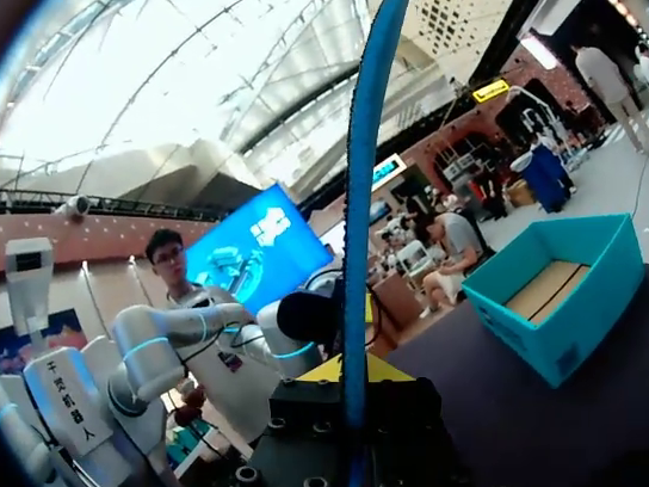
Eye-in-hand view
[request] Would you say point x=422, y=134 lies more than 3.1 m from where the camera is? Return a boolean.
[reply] true
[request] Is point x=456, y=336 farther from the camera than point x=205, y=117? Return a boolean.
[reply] false
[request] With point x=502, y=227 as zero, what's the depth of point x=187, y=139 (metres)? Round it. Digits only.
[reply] 0.8
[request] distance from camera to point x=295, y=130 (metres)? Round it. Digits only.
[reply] 6.0
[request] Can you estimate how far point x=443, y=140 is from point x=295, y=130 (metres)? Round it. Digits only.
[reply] 4.0
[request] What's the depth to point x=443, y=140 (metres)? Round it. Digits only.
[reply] 6.0
